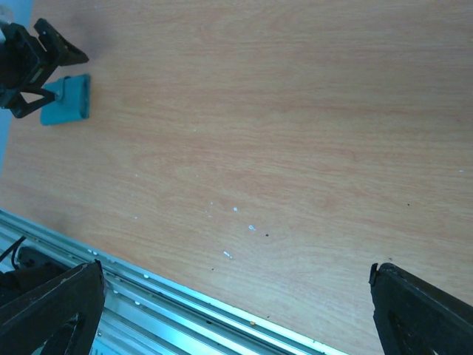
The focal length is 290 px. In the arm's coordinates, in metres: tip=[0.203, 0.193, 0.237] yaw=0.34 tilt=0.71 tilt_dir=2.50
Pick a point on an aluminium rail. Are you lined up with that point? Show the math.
Aluminium rail: pixel (148, 296)
Where the gripper would land, going straight down: (332, 232)
Error right in the image ≈ -0.246 m
Error up in the image ≈ -0.095 m
Image right, in the arm's axes = (cos(yaw), sin(yaw)) = (cos(0.34), sin(0.34)) = (0.943, 0.333)
Image up, in the arm's axes = (-sin(yaw), cos(yaw)) = (-0.333, 0.943)
Move = error right × image right + error up × image up = -0.246 × (0.943, 0.333) + (-0.095) × (-0.333, 0.943) = (-0.200, -0.172) m
Goal = tip + move = (0.203, 0.193) + (-0.200, -0.172) = (0.003, 0.021) m
Length of the move = √((-0.200)² + (-0.172)²) = 0.264 m
Lined up (within 0.02 m)? 0.264 ≥ 0.02, so no
